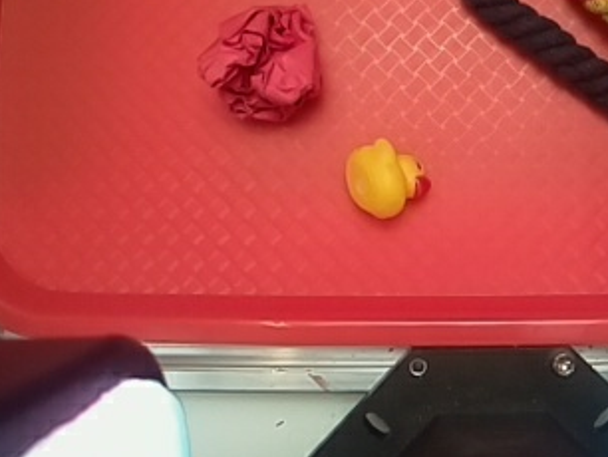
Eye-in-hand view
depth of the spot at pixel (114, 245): 0.32 meters
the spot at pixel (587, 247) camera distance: 0.28 meters
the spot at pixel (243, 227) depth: 0.31 meters
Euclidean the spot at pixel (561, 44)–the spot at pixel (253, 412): 0.22 meters
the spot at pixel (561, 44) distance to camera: 0.27 meters
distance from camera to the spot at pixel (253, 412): 0.32 meters
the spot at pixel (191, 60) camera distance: 0.31 meters
